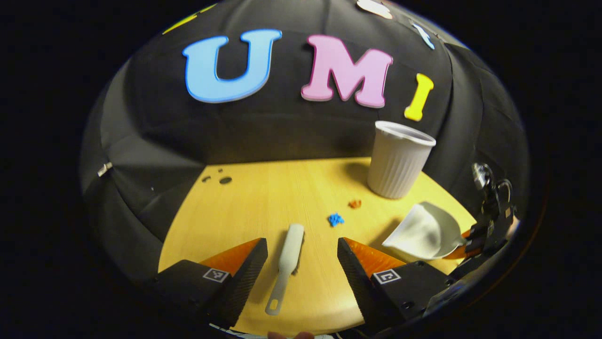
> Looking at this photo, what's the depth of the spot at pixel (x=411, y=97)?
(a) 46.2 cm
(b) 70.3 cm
a
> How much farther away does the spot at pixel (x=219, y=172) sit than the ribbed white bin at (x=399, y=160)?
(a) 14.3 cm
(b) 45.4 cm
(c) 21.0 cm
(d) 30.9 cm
c
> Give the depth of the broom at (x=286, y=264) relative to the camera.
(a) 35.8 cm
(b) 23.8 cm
b
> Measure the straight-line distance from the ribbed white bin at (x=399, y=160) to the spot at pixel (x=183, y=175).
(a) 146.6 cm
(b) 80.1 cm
b
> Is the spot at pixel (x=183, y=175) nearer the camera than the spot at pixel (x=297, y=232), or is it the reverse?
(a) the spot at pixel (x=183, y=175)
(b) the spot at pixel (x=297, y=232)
b
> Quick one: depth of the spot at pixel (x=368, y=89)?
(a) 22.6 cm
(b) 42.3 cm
b
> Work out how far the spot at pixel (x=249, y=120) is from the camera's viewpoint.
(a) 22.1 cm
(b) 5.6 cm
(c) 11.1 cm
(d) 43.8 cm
d
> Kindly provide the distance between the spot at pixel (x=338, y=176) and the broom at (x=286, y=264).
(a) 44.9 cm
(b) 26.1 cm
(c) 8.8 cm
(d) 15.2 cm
a
